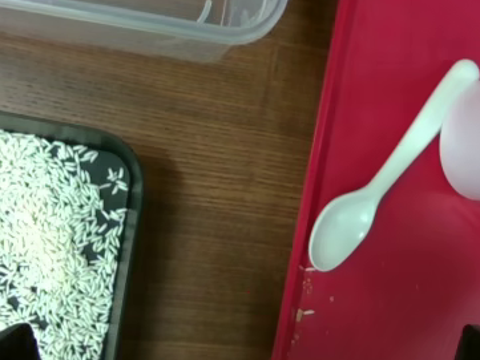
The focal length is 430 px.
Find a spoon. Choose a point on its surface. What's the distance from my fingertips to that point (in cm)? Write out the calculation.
Where the fingertips would meet: at (247, 346), depth ≈ 9.5 cm
Spoon: at (346, 218), depth ≈ 26.0 cm
Forward = object depth - fingertip depth = 26.0 - 9.5 = 16.5 cm
Right of the fingertips ≈ 5.8 cm
Down from the fingertips ≈ -1.9 cm
Distance = √(forward² + right² + down²) = √(16.5² + 5.8² + (-1.9)²) = 17.6 cm
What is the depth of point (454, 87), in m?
0.263
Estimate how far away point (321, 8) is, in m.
0.255
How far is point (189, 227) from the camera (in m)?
0.253
